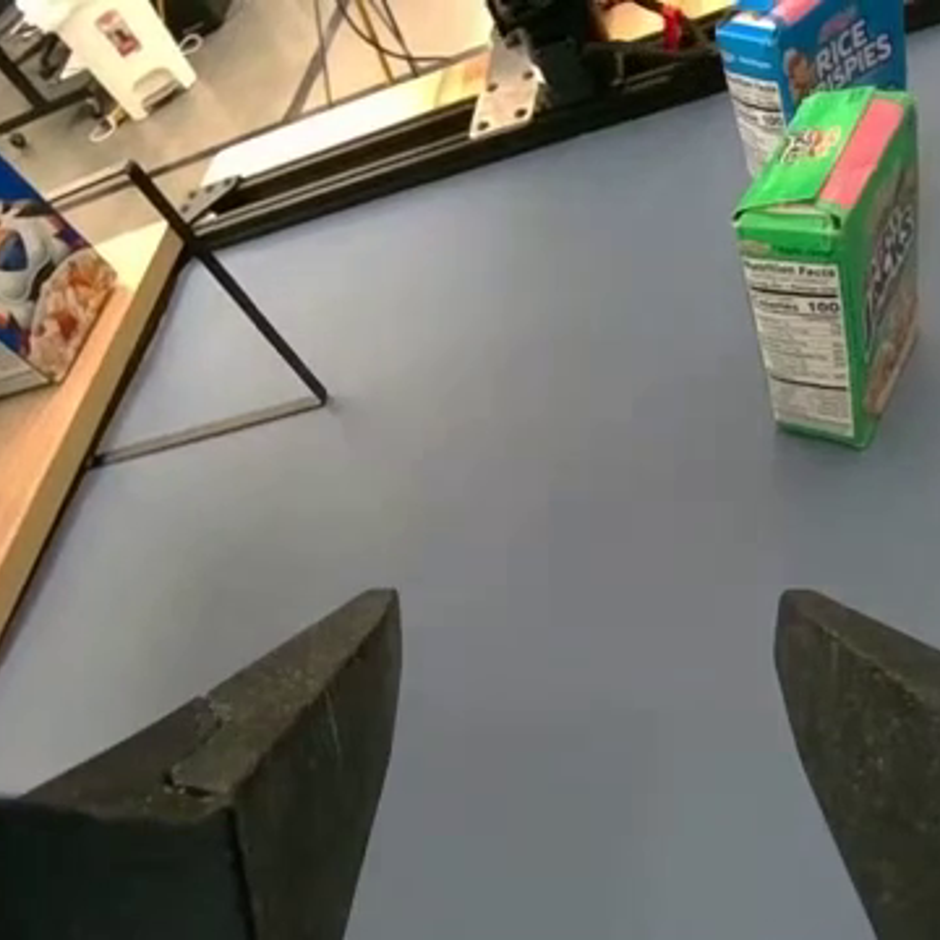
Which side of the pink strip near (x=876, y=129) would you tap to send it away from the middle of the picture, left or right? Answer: left
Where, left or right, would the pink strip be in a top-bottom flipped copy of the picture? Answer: right
